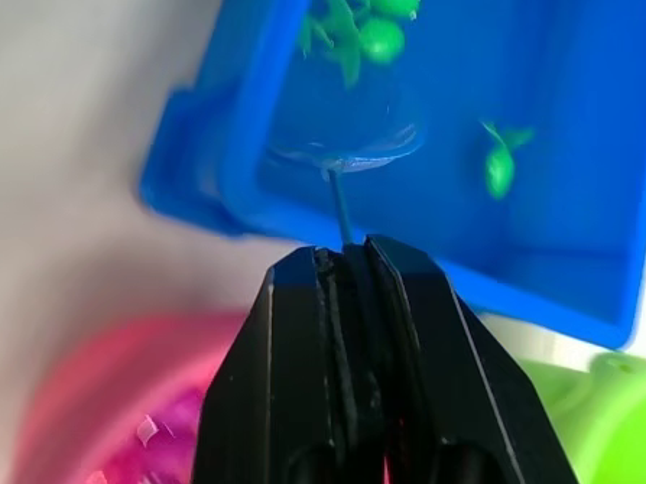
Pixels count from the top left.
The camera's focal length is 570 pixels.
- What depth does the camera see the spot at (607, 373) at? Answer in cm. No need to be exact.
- I'd estimate 23 centimetres.
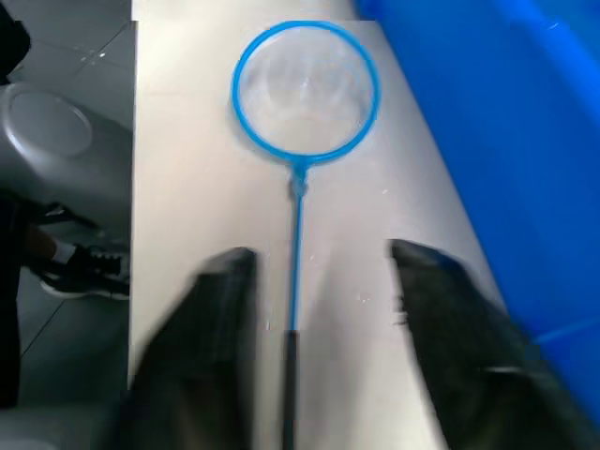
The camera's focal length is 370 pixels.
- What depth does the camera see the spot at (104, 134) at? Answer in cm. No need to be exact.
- I'd estimate 32 centimetres.
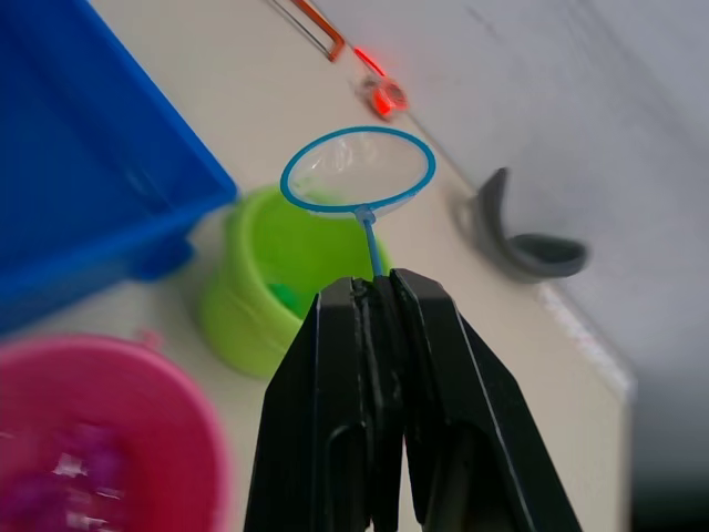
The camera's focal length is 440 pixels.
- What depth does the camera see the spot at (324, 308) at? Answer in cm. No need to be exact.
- I'd estimate 7 centimetres.
